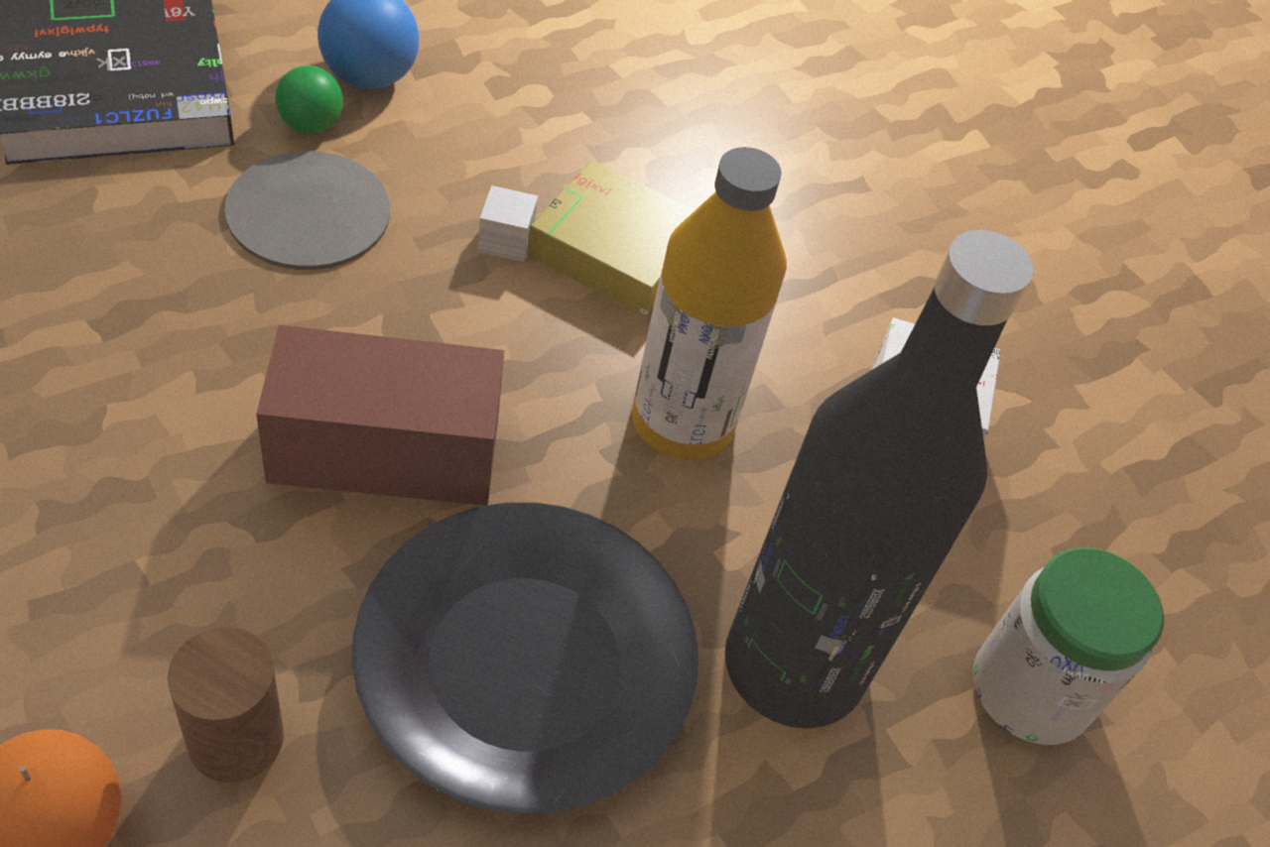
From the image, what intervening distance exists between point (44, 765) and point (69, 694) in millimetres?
84

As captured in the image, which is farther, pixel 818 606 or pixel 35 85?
pixel 35 85

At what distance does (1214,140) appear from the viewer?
1.032 m

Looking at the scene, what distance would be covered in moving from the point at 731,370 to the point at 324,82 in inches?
13.63

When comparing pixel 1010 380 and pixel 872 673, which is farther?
pixel 1010 380

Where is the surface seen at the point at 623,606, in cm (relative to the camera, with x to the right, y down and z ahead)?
(-0.6, 9.5, 71.7)

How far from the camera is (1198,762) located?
717 millimetres

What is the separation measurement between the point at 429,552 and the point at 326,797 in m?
0.132

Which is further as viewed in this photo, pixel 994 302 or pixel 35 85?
pixel 35 85

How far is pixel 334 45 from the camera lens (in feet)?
2.941

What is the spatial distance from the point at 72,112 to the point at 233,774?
44.5cm

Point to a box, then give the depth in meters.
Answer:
[608,235], 0.851 meters

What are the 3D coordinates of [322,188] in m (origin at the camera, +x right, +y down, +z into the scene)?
(-0.196, -0.148, 0.874)

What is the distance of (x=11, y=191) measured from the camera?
0.843 meters

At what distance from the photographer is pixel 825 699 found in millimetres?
673

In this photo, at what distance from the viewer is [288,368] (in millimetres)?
714

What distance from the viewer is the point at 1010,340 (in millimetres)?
880

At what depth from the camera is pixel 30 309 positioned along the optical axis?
0.792 meters

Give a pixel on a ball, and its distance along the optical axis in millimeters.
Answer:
(309, 99), 876 millimeters
